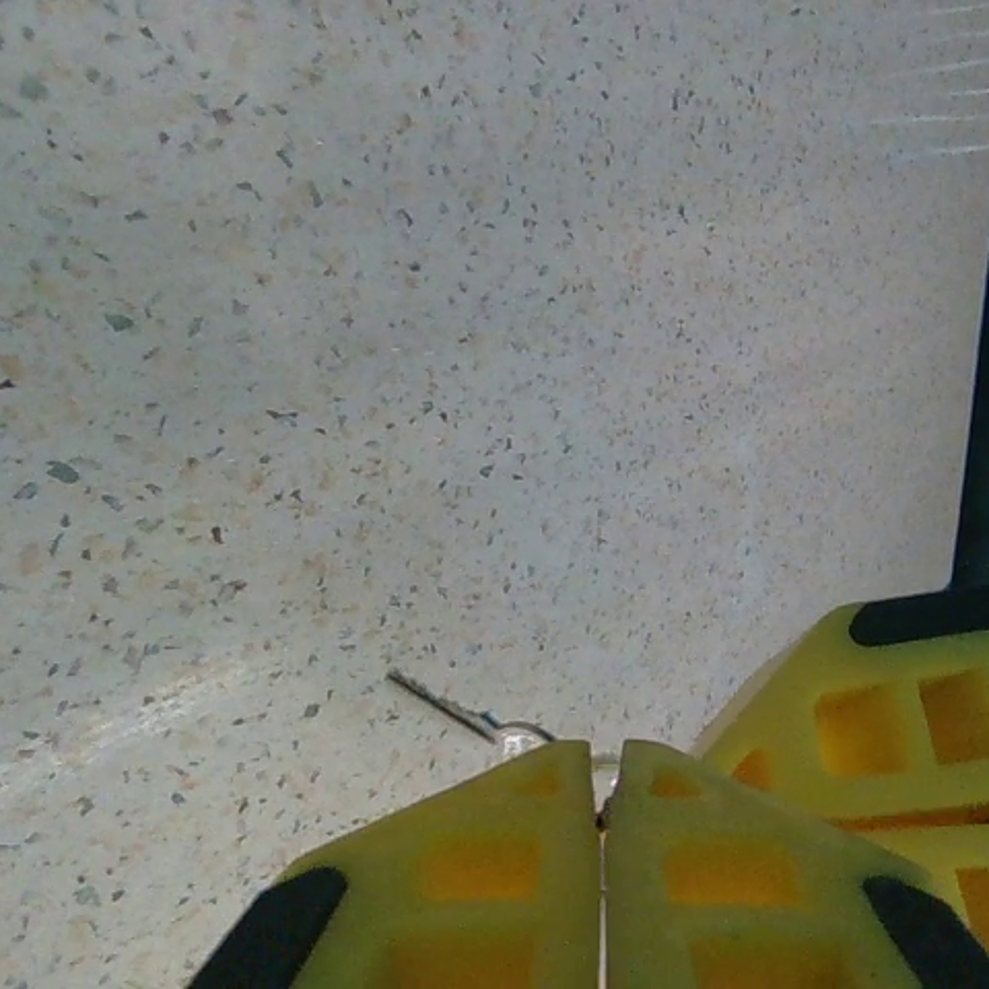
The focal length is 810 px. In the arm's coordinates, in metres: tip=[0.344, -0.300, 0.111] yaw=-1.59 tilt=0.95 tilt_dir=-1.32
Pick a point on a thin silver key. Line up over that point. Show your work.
Thin silver key: pixel (446, 703)
Where the gripper would land: (186, 596)
Error right in the picture: about 0.063 m
Error up in the picture: about -0.051 m
Picture right, in the arm's axes = (cos(yaw), sin(yaw)) = (cos(-1.59), sin(-1.59)) = (-0.019, -1.000)
Picture up, in the arm's axes = (-sin(yaw), cos(yaw)) = (1.000, -0.019)
Move = error right * picture right + error up * picture up = 0.063 * (-0.019, -1.000) + (-0.051) * (1.000, -0.019) = (-0.052, -0.062) m
New position = tip + move = (0.344, -0.300) + (-0.052, -0.062) = (0.292, -0.362) m
Distance to move = sqrt((-0.052)^2 + (-0.062)^2) = 0.081 m
Already lined up (within 0.02 m)? 0.081 >= 0.02, so no
